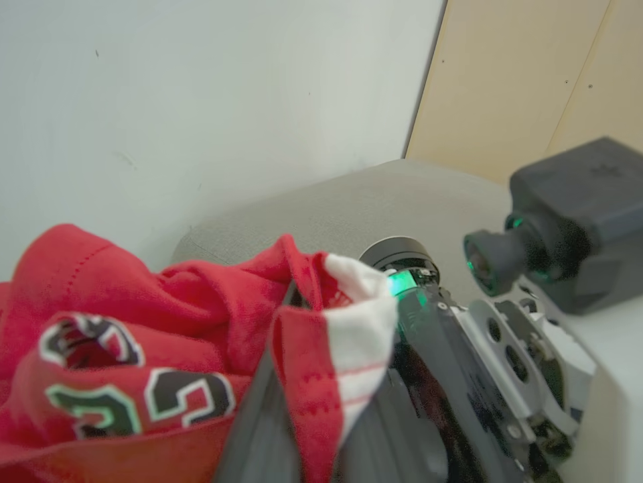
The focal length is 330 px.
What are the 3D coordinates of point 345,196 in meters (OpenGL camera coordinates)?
(0.062, 0.117, -0.851)

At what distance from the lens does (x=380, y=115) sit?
52.03 inches

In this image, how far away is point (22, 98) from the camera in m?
0.426

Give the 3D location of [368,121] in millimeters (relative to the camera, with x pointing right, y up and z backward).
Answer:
(180, 456, -1268)

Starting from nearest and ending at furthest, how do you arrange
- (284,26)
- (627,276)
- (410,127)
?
(627,276) < (284,26) < (410,127)

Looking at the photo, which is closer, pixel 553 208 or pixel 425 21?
pixel 553 208

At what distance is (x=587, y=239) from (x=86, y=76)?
636mm

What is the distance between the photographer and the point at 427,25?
4.476 ft

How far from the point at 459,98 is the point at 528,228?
4.623ft

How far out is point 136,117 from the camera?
0.566 m

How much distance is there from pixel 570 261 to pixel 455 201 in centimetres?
89.3

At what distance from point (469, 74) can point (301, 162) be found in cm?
76.8

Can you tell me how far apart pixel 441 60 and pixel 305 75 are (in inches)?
27.81

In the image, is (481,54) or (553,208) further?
(481,54)

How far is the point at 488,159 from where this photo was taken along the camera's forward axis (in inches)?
46.91

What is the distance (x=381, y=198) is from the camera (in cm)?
86.6

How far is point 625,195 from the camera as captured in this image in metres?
0.079

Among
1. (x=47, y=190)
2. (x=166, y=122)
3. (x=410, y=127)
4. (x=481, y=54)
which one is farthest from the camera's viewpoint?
(x=410, y=127)

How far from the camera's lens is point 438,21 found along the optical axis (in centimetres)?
138.9

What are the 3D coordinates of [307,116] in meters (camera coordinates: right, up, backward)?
(-0.041, 0.361, -0.956)

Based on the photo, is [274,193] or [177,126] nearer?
[177,126]

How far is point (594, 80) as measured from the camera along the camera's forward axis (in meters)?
0.918

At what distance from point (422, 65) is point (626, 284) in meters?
1.643
